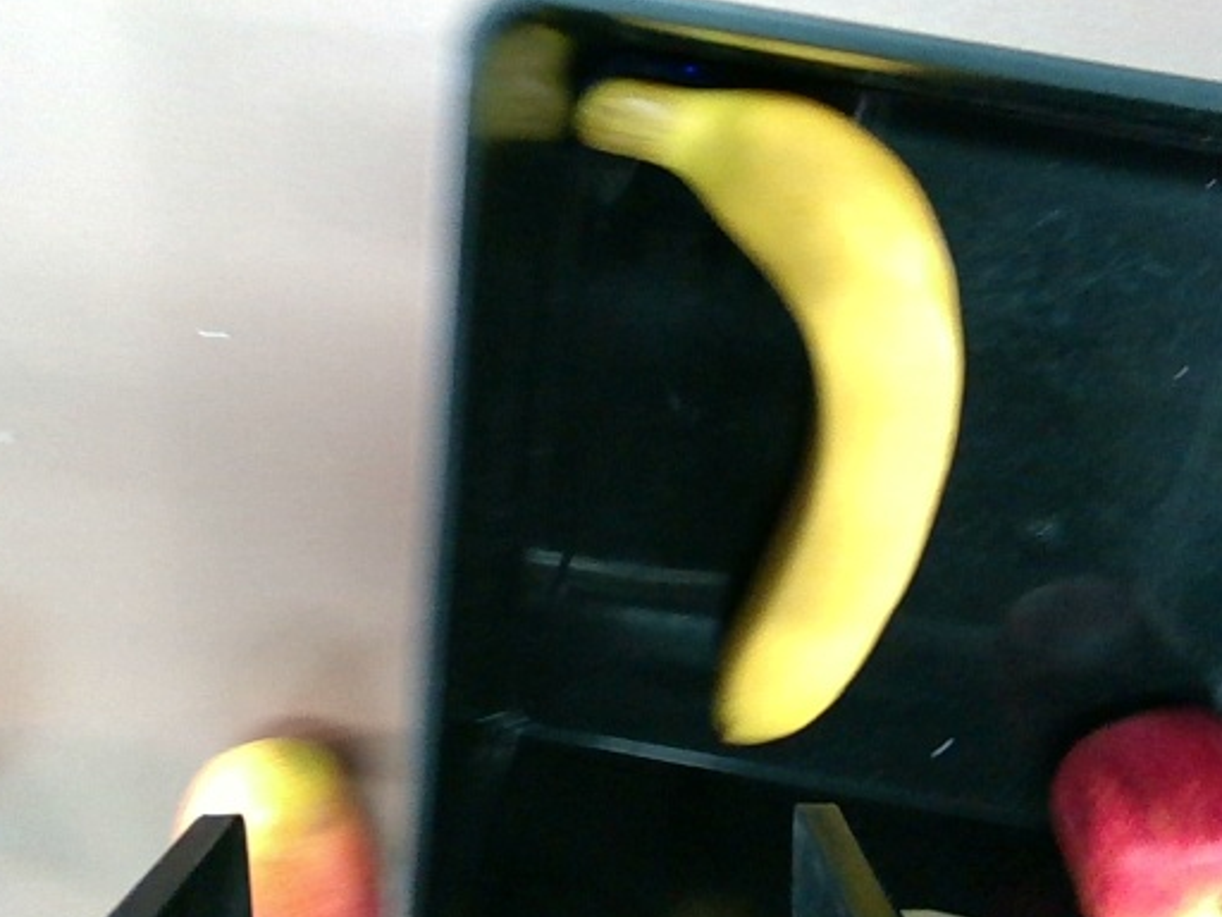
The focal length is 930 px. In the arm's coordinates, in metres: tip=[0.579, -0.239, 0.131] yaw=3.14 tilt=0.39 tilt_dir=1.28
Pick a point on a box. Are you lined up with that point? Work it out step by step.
Box: at (1137, 540)
Going straight down, the gripper lands at: (601, 483)
Offset right in the picture ≈ 0.161 m
Offset up in the picture ≈ -0.015 m
Picture right, in the arm's axes = (cos(yaw), sin(yaw)) = (cos(3.14), sin(3.14)) = (-1.000, 0.002)
Picture up, in the arm's axes = (-sin(yaw), cos(yaw)) = (-0.002, -1.000)
Move = offset right * picture right + offset up * picture up = 0.161 * (-1.000, 0.002) + (-0.015) * (-0.002, -1.000) = (-0.161, 0.015) m
Goal = tip + move = (0.579, -0.239) + (-0.161, 0.015) = (0.418, -0.224) m
Length of the move = sqrt((-0.161)^2 + 0.015^2) = 0.162 m
Lined up (within 0.02 m)? 0.162 >= 0.02, so no
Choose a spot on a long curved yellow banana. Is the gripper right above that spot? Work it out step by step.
Long curved yellow banana: at (812, 197)
Going straight down, the gripper lands at: (601, 483)
Offset right in the picture ≈ 0.054 m
Offset up in the picture ≈ 0.089 m
Picture right, in the arm's axes = (cos(yaw), sin(yaw)) = (cos(3.14), sin(3.14)) = (-1.000, 0.002)
Picture up, in the arm's axes = (-sin(yaw), cos(yaw)) = (-0.002, -1.000)
Move = offset right * picture right + offset up * picture up = 0.054 * (-1.000, 0.002) + 0.089 * (-0.002, -1.000) = (-0.054, -0.089) m
Goal = tip + move = (0.579, -0.239) + (-0.054, -0.089) = (0.525, -0.328) m
Length of the move = sqrt((-0.054)^2 + (-0.089)^2) = 0.104 m
Lined up (within 0.02 m)? 0.104 >= 0.02, so no
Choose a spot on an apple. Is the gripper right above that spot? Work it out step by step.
Apple: at (1201, 851)
Going straight down, the gripper lands at: (601, 483)
Offset right in the picture ≈ 0.175 m
Offset up in the picture ≈ -0.087 m
Picture right, in the arm's axes = (cos(yaw), sin(yaw)) = (cos(3.14), sin(3.14)) = (-1.000, 0.002)
Picture up, in the arm's axes = (-sin(yaw), cos(yaw)) = (-0.002, -1.000)
Move = offset right * picture right + offset up * picture up = 0.175 * (-1.000, 0.002) + (-0.087) * (-0.002, -1.000) = (-0.175, 0.087) m
Goal = tip + move = (0.579, -0.239) + (-0.175, 0.087) = (0.404, -0.152) m
Length of the move = sqrt((-0.175)^2 + 0.087^2) = 0.195 m
Lined up (within 0.02 m)? 0.195 >= 0.02, so no
